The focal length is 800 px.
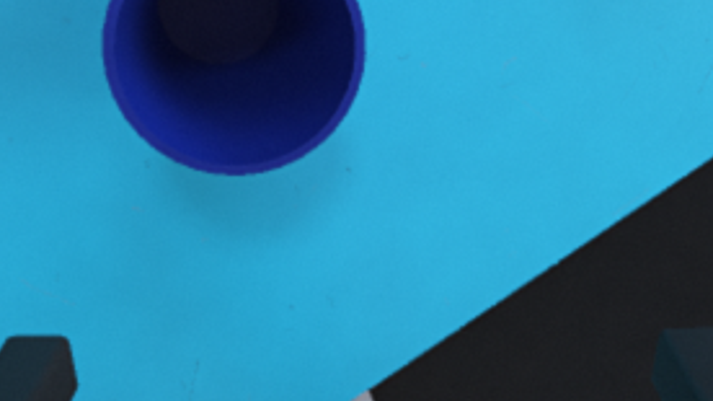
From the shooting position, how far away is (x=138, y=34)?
0.240 metres

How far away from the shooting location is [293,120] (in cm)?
24.0

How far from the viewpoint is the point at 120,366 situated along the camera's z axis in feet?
1.106

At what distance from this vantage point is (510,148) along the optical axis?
33.9 cm

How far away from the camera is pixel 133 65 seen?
8.92 inches
